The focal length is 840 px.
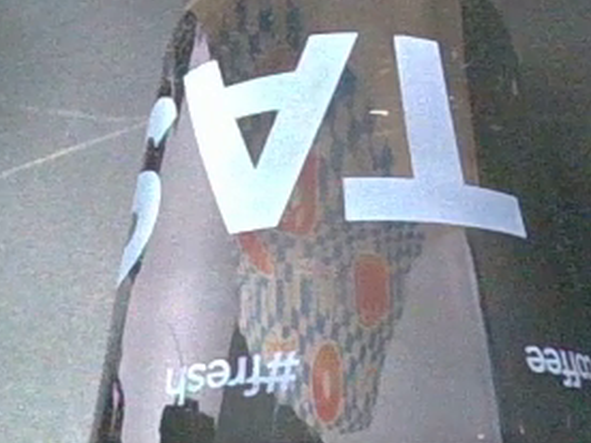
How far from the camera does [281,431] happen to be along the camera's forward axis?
0.093 meters

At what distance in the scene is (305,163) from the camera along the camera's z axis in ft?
0.362

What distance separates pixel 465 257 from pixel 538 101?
0.075 meters

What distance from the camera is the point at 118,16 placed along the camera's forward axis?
9.63 inches

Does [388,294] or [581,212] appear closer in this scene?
[388,294]

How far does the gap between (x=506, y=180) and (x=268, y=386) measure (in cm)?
4.7

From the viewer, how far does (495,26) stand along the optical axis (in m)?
0.138

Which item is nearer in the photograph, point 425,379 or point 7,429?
point 425,379

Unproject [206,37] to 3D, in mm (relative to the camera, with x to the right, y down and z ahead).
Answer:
(-14, -29, 131)

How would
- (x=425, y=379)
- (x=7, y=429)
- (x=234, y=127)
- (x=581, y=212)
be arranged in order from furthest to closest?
(x=7, y=429)
(x=581, y=212)
(x=234, y=127)
(x=425, y=379)

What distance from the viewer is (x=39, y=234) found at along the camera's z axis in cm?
24.9

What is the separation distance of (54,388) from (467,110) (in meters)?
0.160

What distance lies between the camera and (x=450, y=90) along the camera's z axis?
0.120m

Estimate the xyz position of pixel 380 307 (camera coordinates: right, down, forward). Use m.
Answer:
(0.010, 0.010, 0.100)

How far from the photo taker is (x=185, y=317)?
10.6cm

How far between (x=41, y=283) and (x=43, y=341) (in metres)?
0.017

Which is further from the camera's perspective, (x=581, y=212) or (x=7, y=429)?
(x=7, y=429)

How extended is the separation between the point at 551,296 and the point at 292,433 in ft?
0.140

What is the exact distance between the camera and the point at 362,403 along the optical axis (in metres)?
0.094

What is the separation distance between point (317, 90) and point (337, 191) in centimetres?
1.7

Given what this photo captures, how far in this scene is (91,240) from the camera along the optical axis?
0.237 metres

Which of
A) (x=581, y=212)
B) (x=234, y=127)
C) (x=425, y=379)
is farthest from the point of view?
(x=581, y=212)

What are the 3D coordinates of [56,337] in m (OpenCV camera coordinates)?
(-0.067, 0.032, 0.238)
